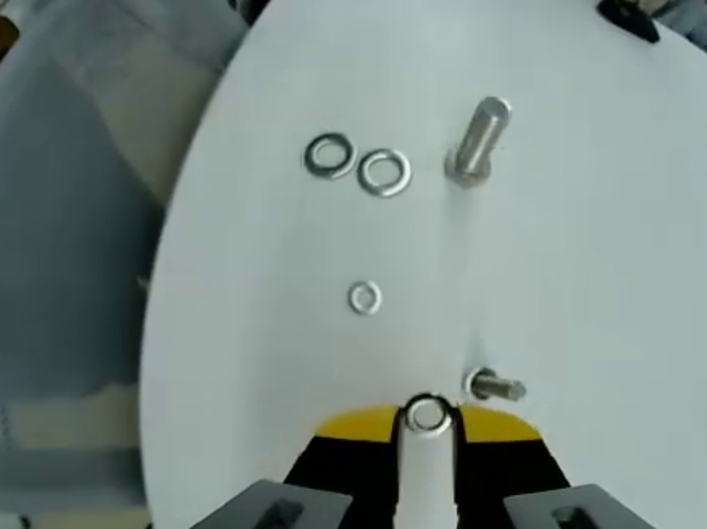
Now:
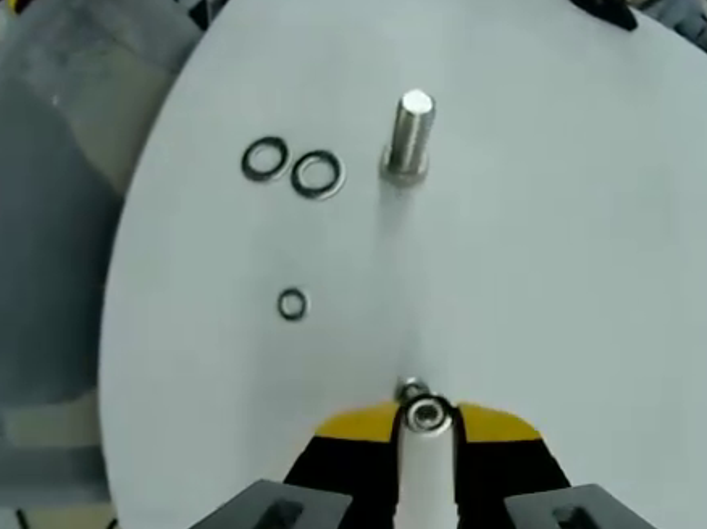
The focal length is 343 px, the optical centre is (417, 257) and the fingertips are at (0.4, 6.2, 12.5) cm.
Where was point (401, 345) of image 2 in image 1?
[466, 342]
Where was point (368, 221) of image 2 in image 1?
[435, 219]
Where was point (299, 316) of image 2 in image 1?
[369, 310]
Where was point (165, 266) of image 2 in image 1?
[220, 261]
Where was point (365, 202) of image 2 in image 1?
[431, 200]
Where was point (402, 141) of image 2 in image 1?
[473, 143]
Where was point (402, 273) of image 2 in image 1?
[468, 270]
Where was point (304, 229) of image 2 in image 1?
[370, 226]
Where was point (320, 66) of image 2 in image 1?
[376, 68]
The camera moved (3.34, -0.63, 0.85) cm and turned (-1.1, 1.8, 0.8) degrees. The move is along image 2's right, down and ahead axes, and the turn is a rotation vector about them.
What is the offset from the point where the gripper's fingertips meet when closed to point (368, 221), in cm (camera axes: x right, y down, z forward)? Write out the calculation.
In image 1: (435, 219)
Lens distortion: small
Without the rotation = (435, 219) rotated by (1.1, -1.8, -0.8) degrees = (424, 212)
Parallax in x = 424 − 368 = 56 px
Pixels from centre = 424 − 417 = 7 px
Depth = (focal length × move right − pixels from centre × move ahead) / parallax = (343 × 3.34 − 7 × 0.85) / 56 = (1145.62 − 5.95) / 56 = 1139.67 / 56 = 20.4 cm
Right of the camera = (x − centre x) × depth / focal length = (368 − 417) × 20.4 / 343 = -2.9 cm
Down from the camera = (y − centre y) × depth / focal length = (221 − 257) × 20.4 / 343 = -2.1 cm
Offset = (right, down, depth) − fingertips = (-2.9, -2.1, 20.4) − (0.4, 6.2, 12.5) = (-3.3, -8.3, 7.9) cm
If I closed now, would that point be between the fingertips? no
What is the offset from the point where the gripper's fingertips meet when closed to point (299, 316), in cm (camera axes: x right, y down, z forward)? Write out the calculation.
In image 1: (369, 310)
Lens distortion: too large to triangulate
Estimated depth ≈ 18.4 cm
Right of the camera ≈ -6.7 cm
Down from the camera ≈ 3.3 cm
Offset = (right, down, depth) − fingertips = (-6.7, 3.3, 18.4) − (0.4, 6.2, 12.5) = (-7.1, -2.9, 5.9) cm
If I closed now, would that point be between the fingertips? no
